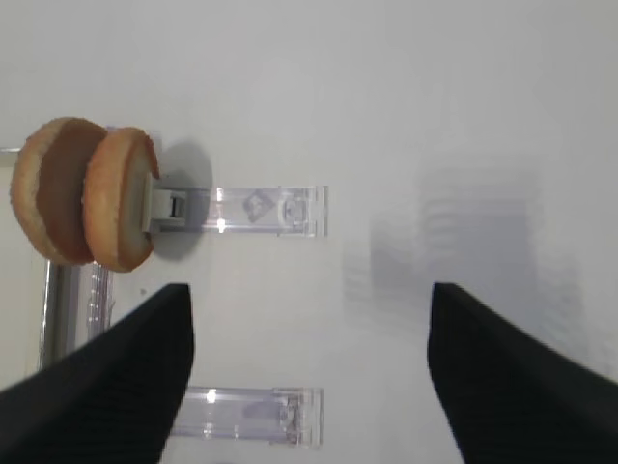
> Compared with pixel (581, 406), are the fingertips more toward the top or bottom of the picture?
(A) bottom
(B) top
(B) top
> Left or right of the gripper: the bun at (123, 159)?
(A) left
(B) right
(A) left
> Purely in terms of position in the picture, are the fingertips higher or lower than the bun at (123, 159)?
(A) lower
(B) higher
(A) lower
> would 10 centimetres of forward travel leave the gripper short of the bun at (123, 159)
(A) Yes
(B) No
(A) Yes
